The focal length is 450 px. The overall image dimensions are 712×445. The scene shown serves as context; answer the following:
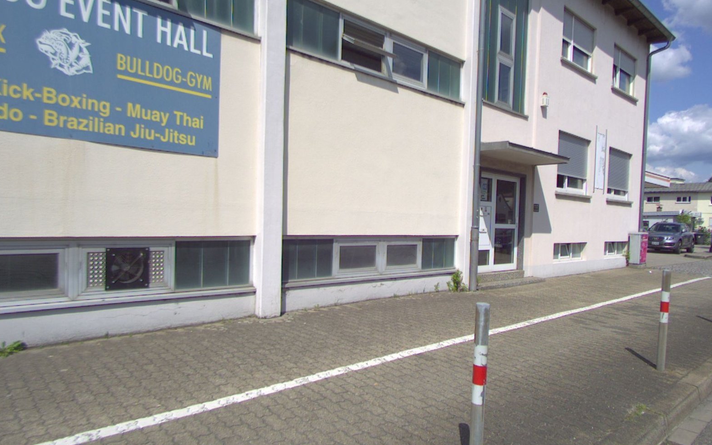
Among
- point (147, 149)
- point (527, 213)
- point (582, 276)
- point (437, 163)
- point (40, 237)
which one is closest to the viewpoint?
point (40, 237)

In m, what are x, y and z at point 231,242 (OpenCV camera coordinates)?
(-1.56, 0.25, 5.67)

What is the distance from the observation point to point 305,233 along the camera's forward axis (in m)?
6.32

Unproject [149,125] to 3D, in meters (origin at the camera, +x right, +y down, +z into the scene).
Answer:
(-2.23, -1.01, 4.94)

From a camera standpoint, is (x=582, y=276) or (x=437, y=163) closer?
(x=437, y=163)

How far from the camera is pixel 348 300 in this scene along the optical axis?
6.86 metres

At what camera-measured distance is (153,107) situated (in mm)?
4955

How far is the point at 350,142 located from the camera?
22.4 feet

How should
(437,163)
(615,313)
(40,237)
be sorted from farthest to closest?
(437,163), (615,313), (40,237)

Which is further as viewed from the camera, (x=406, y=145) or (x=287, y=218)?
(x=406, y=145)

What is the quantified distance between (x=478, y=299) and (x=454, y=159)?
101 inches

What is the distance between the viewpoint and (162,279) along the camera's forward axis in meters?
5.12

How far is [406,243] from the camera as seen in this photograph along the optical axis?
7732mm

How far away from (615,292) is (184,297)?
8070 millimetres

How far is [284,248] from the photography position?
6167 mm

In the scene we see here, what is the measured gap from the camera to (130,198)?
4.86 m

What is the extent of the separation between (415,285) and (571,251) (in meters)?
6.47

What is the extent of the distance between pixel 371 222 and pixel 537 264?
542 centimetres

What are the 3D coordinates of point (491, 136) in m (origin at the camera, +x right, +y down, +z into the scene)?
(2.80, -1.70, 9.28)

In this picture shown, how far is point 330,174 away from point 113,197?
2883 millimetres

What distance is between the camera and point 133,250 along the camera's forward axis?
490 cm

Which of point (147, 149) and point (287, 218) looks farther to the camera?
point (287, 218)

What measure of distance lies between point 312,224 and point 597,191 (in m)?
9.70
